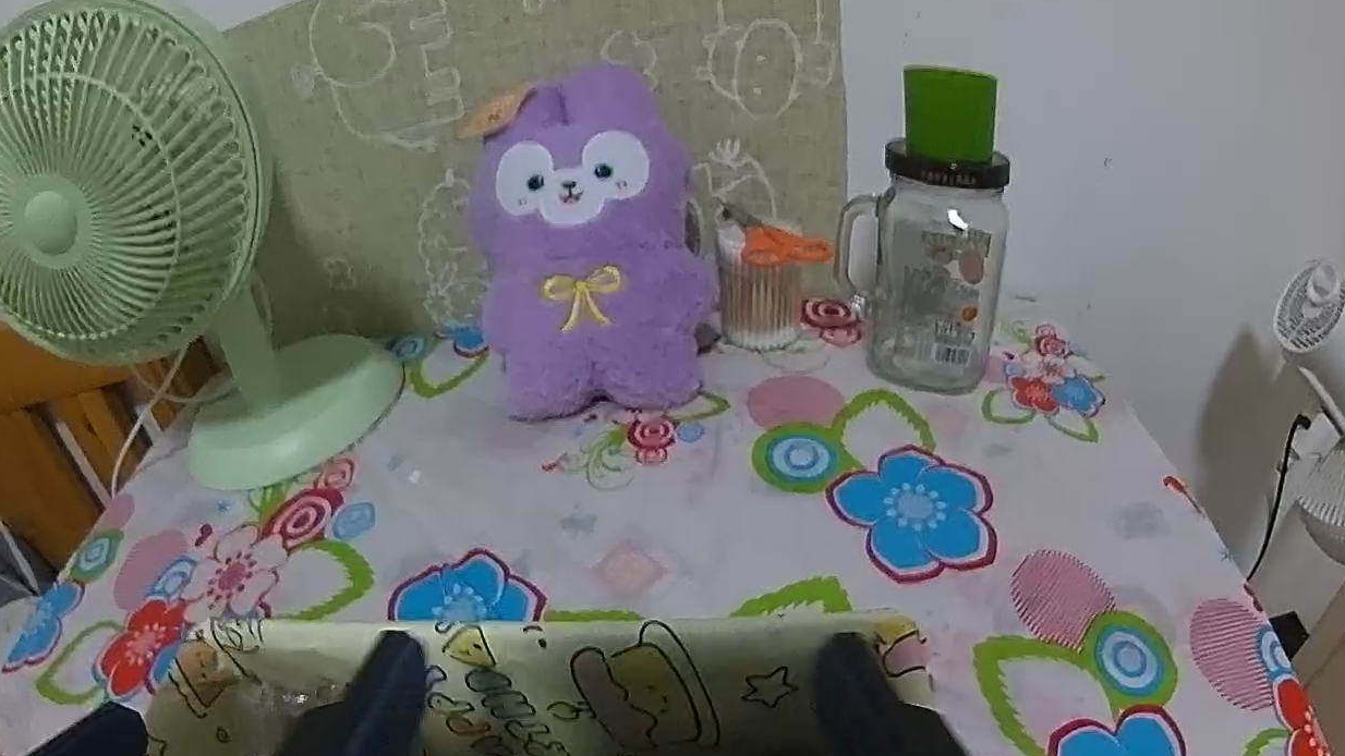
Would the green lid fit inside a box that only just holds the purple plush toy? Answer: Yes
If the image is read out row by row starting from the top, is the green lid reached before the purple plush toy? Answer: Yes
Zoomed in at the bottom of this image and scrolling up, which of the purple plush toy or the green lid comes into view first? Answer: The purple plush toy
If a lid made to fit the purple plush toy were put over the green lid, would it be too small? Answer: No
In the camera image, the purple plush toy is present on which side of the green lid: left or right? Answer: Left
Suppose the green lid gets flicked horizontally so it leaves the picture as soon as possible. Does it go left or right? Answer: Right
